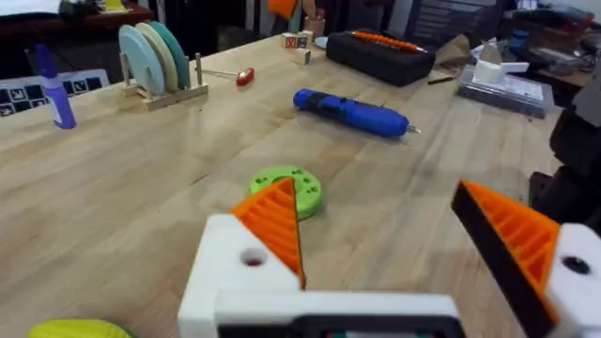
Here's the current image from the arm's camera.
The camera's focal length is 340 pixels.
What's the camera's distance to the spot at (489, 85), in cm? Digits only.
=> 78.0
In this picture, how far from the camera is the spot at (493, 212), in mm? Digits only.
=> 170
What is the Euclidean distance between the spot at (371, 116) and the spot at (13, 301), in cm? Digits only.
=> 50.2
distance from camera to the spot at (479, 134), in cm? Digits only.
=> 64.2
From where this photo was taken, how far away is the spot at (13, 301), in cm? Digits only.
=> 28.7
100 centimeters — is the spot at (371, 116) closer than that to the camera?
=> yes
